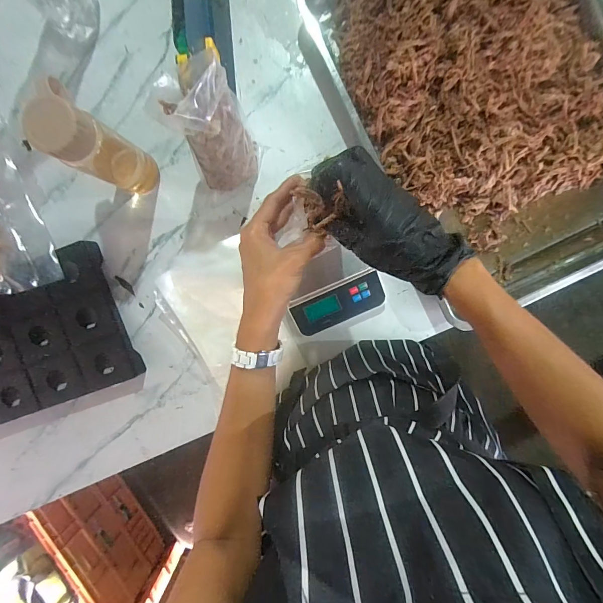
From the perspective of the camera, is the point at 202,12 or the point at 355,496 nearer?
the point at 355,496

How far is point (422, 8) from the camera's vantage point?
0.509m

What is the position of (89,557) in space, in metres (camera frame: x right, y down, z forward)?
(-0.686, 0.828, 1.121)

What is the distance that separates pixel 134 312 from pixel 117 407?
17.9 centimetres

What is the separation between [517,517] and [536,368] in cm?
12.6

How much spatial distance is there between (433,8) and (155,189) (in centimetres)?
51.0

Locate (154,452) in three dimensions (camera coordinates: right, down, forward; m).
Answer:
(-0.272, 0.279, 0.639)

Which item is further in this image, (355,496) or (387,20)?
(387,20)

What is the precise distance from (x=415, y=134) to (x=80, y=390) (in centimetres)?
70.3

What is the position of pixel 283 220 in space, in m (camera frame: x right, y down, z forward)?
(-0.018, -0.081, 0.345)

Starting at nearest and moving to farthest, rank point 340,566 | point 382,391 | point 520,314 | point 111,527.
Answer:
point 340,566, point 520,314, point 382,391, point 111,527

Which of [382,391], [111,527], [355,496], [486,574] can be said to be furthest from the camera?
[111,527]

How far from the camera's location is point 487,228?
563 millimetres

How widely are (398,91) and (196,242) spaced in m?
0.400

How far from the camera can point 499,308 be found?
0.890ft

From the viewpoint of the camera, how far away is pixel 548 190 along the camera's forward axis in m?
0.549

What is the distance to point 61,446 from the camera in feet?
2.097

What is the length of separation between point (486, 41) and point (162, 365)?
0.723 meters

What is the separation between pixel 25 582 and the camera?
1.006 metres

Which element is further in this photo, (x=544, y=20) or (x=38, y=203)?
(x=38, y=203)

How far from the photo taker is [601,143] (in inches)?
20.21

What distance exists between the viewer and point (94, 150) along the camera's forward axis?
1.423 ft

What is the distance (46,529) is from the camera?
1022mm
